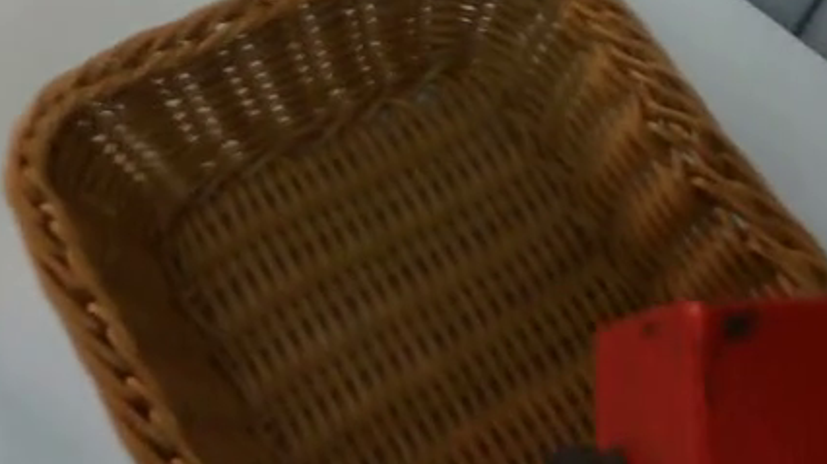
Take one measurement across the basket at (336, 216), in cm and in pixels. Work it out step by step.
True size ≈ 19.6 cm
Edge pixels: (126, 444), (717, 126)
Size in the image = √((717 − 126)² + (444 − 126)²) = 671 px
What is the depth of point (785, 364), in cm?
8.5
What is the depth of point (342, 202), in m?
0.406
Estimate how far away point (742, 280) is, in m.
0.360
